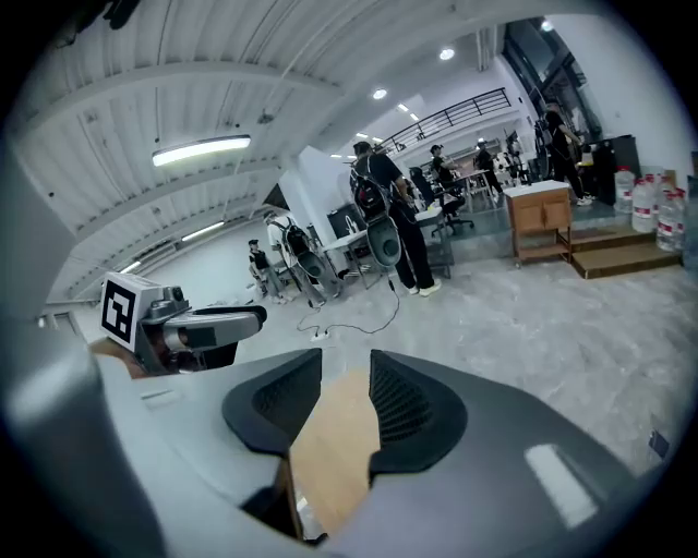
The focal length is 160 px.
[request] Give me the depth of pixel [343, 235].
[reply] About 10.8 feet from the camera.
[request] Pixel [340, 213] — depth?
[reply] The depth is 10.2 feet.
[request] Pixel [220, 241] or pixel [233, 162]: which one is nearer the camera?
[reply] That would be pixel [233, 162].
[request] what depth is pixel [247, 286] at
[reply] The depth is 15.7 feet.
[request] how far away is pixel [212, 330] from the camera in this shot
[reply] Roughly 0.4 feet from the viewpoint.
